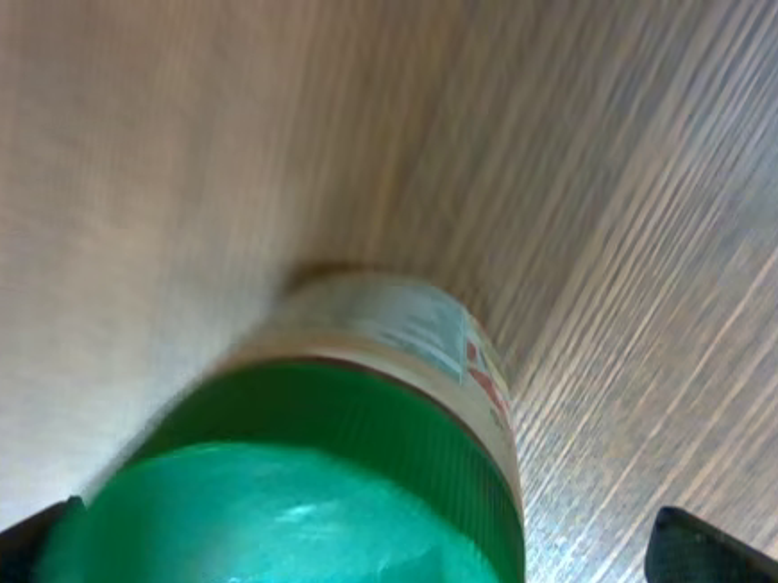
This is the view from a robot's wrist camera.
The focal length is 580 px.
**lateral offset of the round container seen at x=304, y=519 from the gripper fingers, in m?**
left by 0.007 meters

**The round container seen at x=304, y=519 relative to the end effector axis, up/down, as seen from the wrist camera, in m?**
up by 0.023 meters

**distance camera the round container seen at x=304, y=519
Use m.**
0.066 meters

